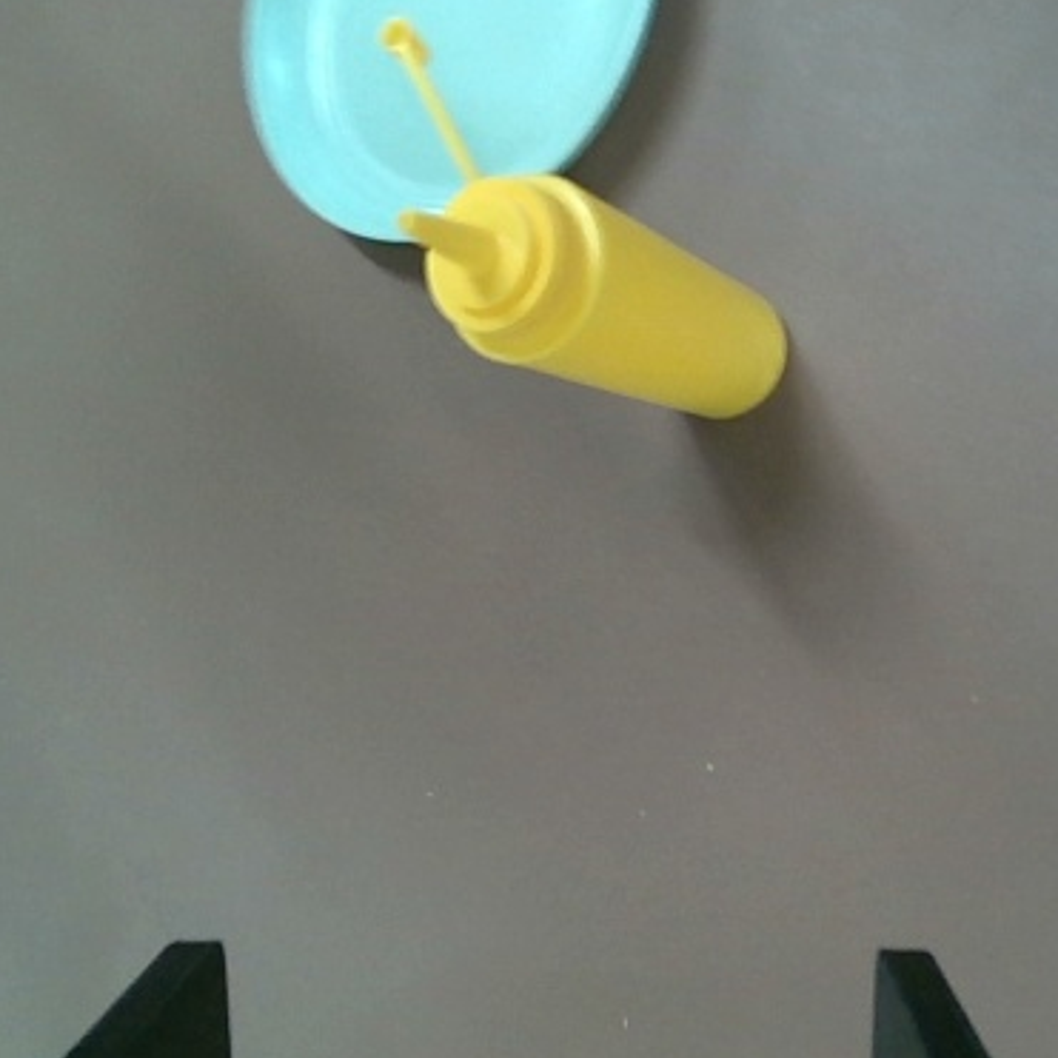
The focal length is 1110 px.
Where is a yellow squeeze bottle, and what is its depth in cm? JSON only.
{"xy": [554, 283], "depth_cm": 26.1}
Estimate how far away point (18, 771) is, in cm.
58.7
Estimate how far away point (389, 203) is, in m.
0.45
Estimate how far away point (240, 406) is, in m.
0.51
